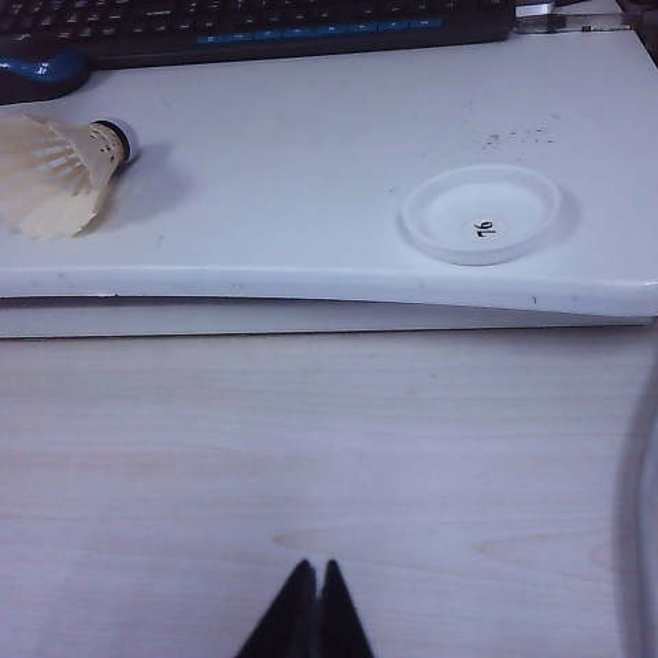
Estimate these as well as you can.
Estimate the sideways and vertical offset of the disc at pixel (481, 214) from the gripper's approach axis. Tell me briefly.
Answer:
Go 2.0 in to the right and 0.8 in down.
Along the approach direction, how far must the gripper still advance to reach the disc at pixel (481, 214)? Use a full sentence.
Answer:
The gripper's remaining advance to be level with the disc at pixel (481, 214) is 8.0 in.
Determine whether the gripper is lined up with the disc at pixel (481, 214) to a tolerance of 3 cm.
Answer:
No
